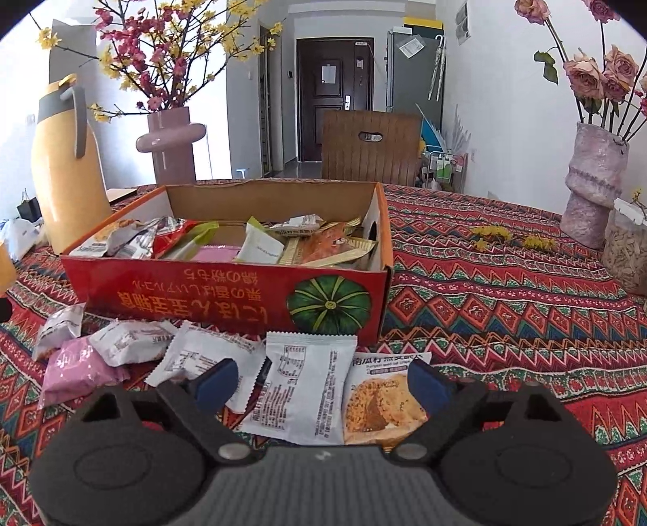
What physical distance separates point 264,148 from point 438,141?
2165 millimetres

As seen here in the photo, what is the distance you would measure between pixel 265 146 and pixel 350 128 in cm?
265.4

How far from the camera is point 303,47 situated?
3.46 meters

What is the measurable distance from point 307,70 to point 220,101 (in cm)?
228.3

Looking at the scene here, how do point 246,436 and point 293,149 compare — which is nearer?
point 246,436

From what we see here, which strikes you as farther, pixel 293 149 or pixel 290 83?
pixel 293 149

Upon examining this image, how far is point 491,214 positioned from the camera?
1.671ft

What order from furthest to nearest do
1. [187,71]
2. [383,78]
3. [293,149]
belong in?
1. [293,149]
2. [383,78]
3. [187,71]

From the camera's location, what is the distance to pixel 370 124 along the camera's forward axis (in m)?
1.04

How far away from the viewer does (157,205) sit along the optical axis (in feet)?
1.27

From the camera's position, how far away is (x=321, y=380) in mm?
183

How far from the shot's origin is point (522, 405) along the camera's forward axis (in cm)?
6.7

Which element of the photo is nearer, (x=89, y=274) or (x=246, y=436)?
(x=246, y=436)

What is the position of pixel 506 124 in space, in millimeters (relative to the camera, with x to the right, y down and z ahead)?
(845, -779, 1044)

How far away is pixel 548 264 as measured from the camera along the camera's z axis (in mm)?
347

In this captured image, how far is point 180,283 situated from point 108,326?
7.9cm

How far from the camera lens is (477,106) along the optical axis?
1.42 m

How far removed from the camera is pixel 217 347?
0.19 m

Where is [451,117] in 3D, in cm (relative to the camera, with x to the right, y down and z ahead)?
(107.6, -148.3, 207.4)

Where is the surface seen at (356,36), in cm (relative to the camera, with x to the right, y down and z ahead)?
(47.0, -373.5, 317.9)

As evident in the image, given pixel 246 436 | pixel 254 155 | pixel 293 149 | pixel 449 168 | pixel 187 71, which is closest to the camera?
pixel 246 436

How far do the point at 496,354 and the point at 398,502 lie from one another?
8.36 inches

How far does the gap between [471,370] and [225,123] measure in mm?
2938
